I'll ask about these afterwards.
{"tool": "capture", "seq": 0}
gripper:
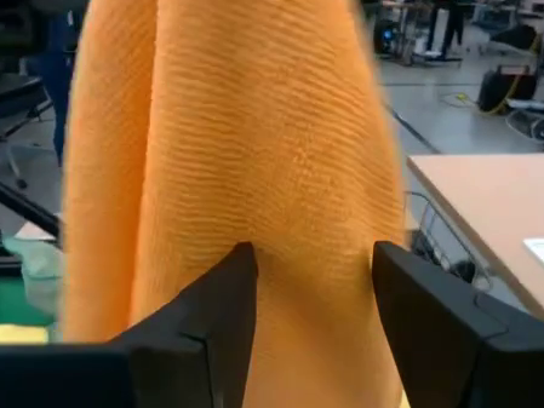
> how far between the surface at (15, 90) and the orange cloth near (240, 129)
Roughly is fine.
Approximately 325 cm
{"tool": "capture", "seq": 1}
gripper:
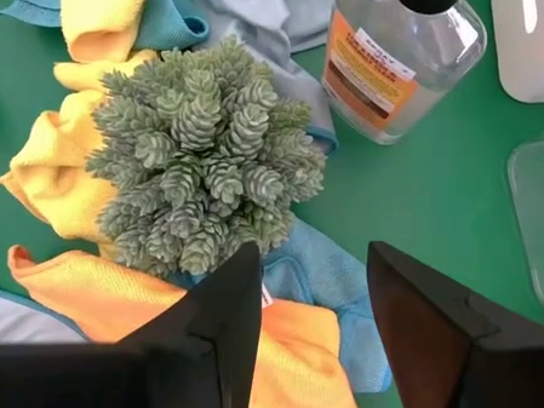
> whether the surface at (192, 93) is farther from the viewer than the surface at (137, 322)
No
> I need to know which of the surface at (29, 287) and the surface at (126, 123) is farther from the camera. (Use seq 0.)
The surface at (29, 287)
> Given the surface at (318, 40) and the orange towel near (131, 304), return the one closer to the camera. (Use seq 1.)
The orange towel near (131, 304)
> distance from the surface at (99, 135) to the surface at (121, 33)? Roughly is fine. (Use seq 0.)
Approximately 3 cm
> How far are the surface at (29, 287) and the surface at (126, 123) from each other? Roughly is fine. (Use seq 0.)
Approximately 48 cm
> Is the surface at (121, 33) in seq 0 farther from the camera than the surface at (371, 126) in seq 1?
No
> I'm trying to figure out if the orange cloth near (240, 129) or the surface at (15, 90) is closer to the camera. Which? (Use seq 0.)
The orange cloth near (240, 129)
